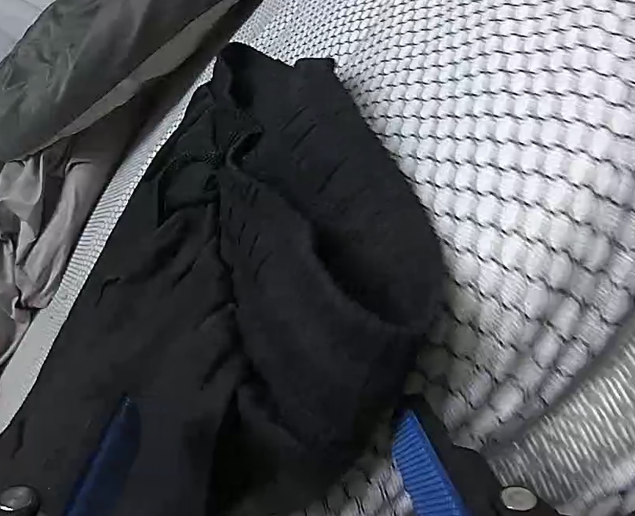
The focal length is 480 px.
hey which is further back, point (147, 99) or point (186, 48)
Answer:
Point (147, 99).
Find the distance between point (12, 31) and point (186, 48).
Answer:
142.5 cm.
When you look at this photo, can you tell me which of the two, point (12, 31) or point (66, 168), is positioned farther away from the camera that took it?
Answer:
Point (12, 31).
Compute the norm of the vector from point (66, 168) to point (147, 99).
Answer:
19.8 cm.
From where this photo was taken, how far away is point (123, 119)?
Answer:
78.5 cm.
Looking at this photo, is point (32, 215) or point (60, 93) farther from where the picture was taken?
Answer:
Point (32, 215).
